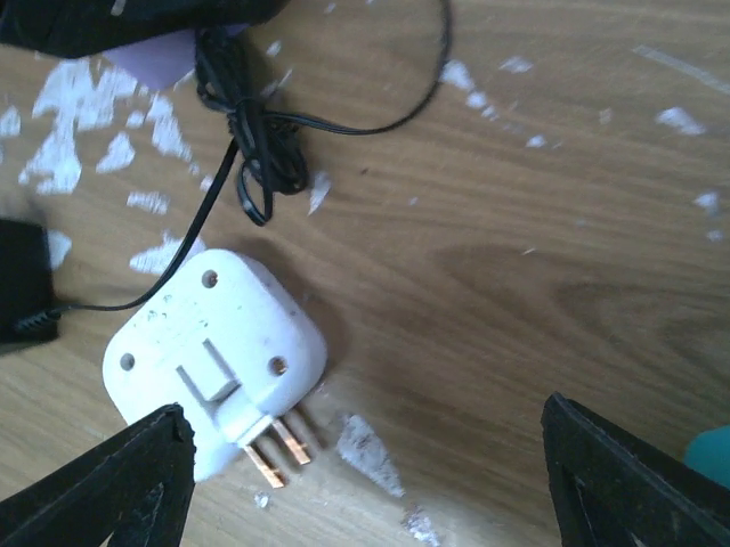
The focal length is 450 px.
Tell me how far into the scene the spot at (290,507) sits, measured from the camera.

143 mm or so.

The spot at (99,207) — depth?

About 175 mm.

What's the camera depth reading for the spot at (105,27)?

I'd estimate 117 mm.

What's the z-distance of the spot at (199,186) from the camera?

Approximately 165 mm.

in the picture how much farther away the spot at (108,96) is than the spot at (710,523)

128 mm behind.

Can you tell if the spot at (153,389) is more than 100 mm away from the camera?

yes

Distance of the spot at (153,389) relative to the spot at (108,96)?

approx 122 mm

